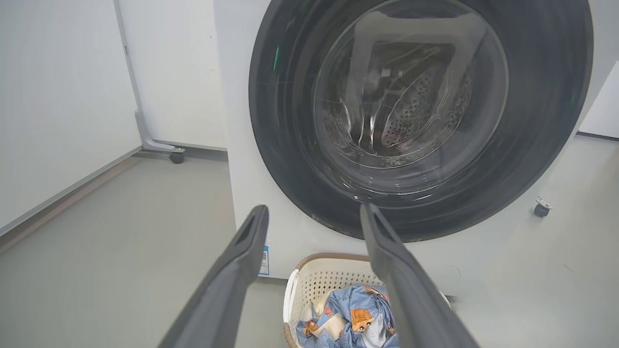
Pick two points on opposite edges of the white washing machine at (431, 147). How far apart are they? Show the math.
True size ~ 49.5 cm
Opposite edges: (228, 147), (563, 147)
Apparent size = 563 - 228 = 335 px
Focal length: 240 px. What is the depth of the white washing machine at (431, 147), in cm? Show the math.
Depth = focal length * true size / apparent size = 240 * 49.5 / 335 = 35.5 cm
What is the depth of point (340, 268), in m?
0.504
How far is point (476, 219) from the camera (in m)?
0.383
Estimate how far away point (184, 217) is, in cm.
75.4
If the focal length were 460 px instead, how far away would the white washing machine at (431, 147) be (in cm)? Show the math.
Depth = focal length * true size / apparent size = 460 * 49.5 / 335 = 68.0 cm
